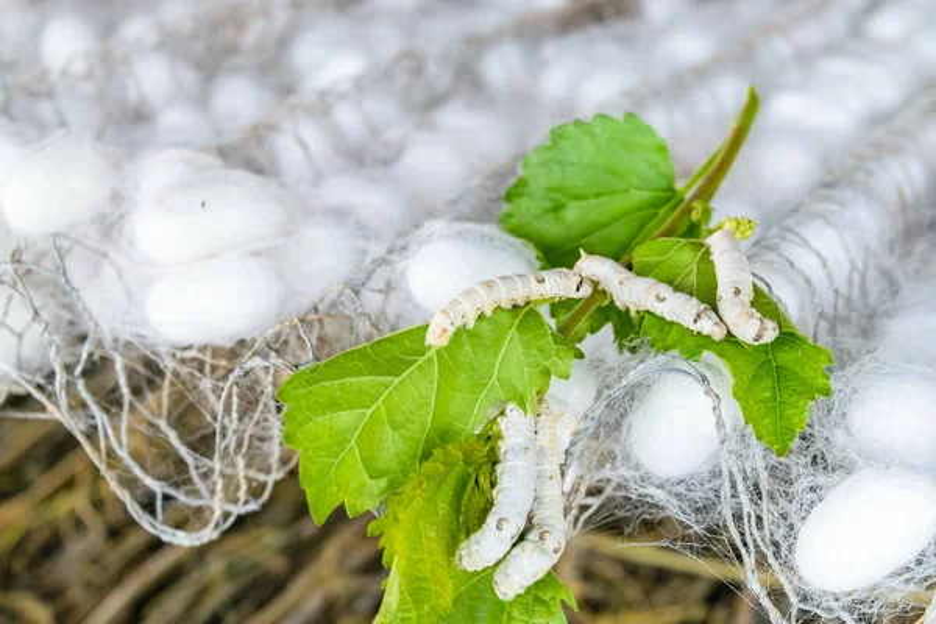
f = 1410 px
Looking at this picture, how long is the white cocoon at (209,216)?
A. 3.7 cm
B. 5.8 cm
C. 2.4 cm
D. 1.5 cm
A.
What width must the gripper clear to close on the leaf stem at (687,197)?
0.4 cm
Not the length, the width: how wide is the white cocoon at (209,216)?
A. 1.9 cm
B. 3.3 cm
C. 5.6 cm
A.
